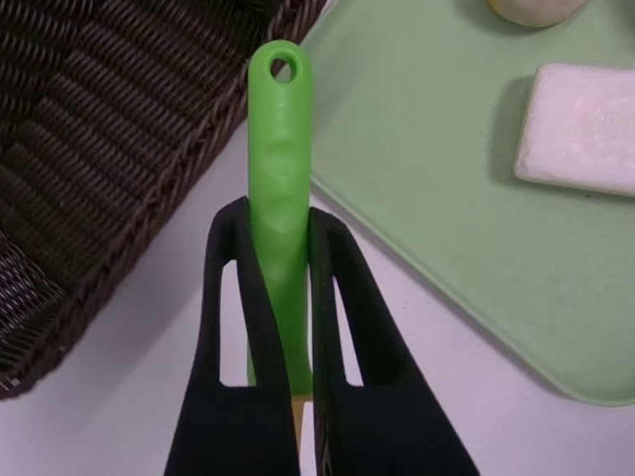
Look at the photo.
* **the green-handled spaghetti server at (281, 163) distance from viewpoint:** 126 mm.
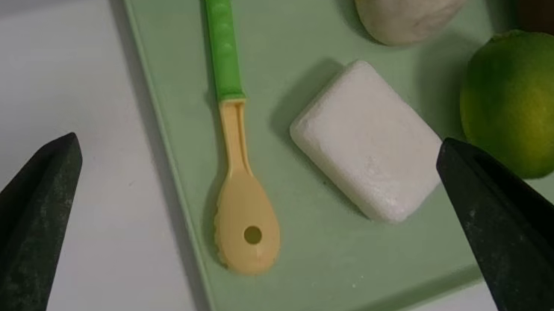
* **the spoon at (231, 132) distance from viewpoint:** 274 mm.
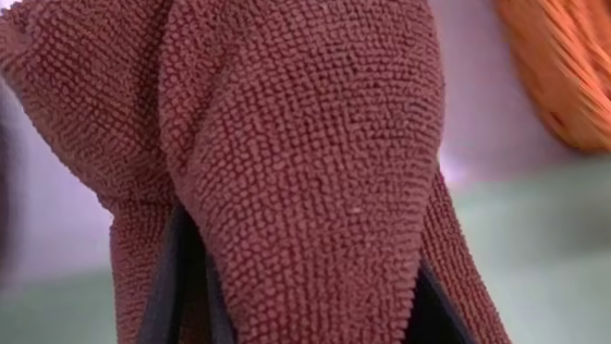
* **the brown cloth at (276, 117) distance from viewpoint:** 88 mm.
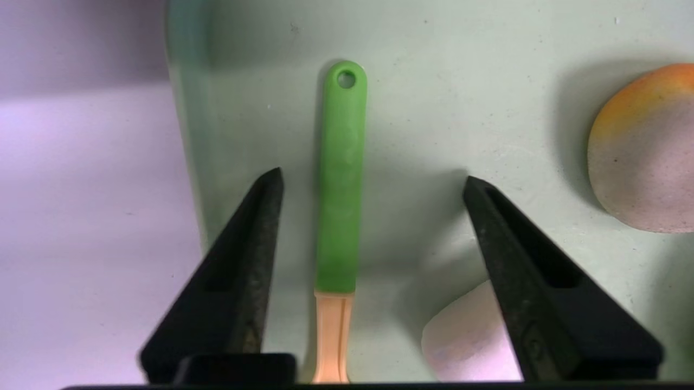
* **the spot at pixel (39, 327) distance from viewpoint:** 140 mm.
